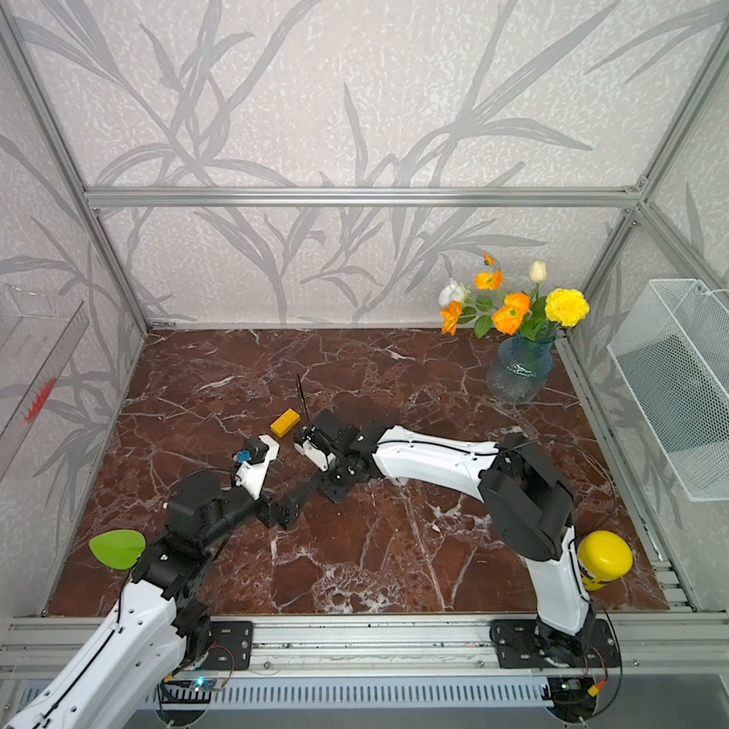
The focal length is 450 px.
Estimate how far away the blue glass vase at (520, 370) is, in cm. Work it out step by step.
Edge pixels: (490, 366), (549, 373)
Physical span ≈ 12.7 cm
Span in pixels = sqrt((549 - 490)^2 + (373 - 366)^2) = 59 px
Depth = focal length * physical span / span in pixels = 450 * 12.7 / 59 = 96.9 cm
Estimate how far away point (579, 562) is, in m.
0.770
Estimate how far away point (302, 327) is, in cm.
124.9
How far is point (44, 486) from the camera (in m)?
0.868
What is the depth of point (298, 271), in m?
1.141
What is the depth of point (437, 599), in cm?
80.0
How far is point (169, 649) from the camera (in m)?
0.610
